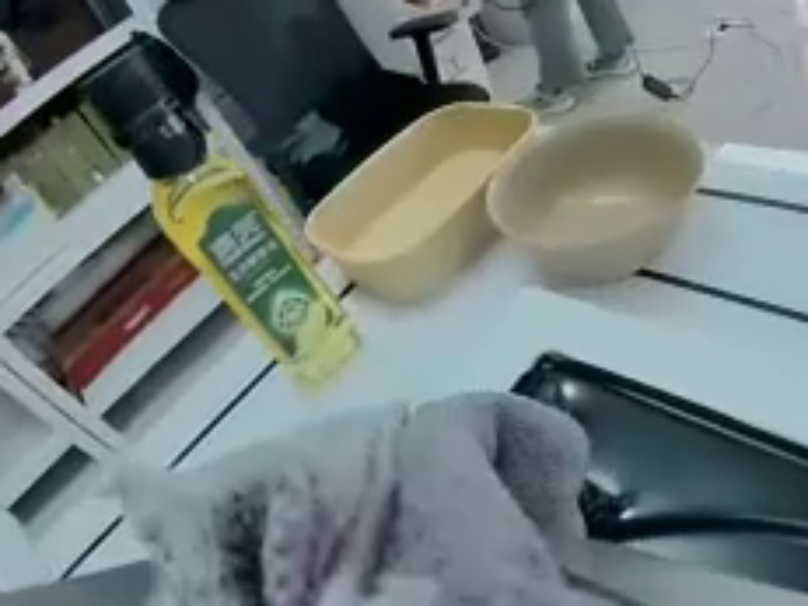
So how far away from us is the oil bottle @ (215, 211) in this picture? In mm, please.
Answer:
251
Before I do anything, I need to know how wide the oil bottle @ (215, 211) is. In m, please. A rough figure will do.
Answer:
0.05
